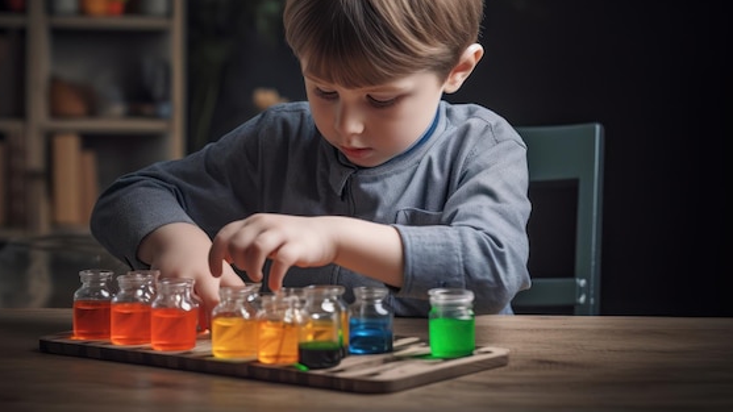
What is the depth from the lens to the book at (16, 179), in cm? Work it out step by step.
Opposite edges: (16, 132), (17, 227)
True size across the view ≈ 36.6 cm
Size in pixels = √((17 - 16)² + (227 - 132)²) = 95 px
Focal length ≈ 1150 px
Distance from the camera = focal length × true size / size in pixels = 1150 × 36.6 / 95 = 443.1 cm
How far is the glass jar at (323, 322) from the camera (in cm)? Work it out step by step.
Opposite edges: (321, 286), (320, 369)
True size across the view ≈ 8.2 cm
Size in pixels = √((321 - 320)² + (369 - 286)²) = 83 px
Distance from the camera = focal length × true size / size in pixels = 1150 × 8.2 / 83 = 113.6 cm
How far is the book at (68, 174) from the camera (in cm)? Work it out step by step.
Opposite edges: (66, 133), (67, 225)
True size across the view ≈ 35.3 cm
Size in pixels = √((67 - 66)² + (225 - 133)²) = 92 px
Distance from the camera = focal length × true size / size in pixels = 1150 × 35.3 / 92 = 441.2 cm
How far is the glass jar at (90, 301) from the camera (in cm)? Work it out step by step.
Opposite edges: (94, 269), (90, 340)
True size across the view ≈ 8.3 cm
Size in pixels = √((94 - 90)² + (340 - 269)²) = 71 px
Distance from the camera = focal length × true size / size in pixels = 1150 × 8.3 / 71 = 134.4 cm
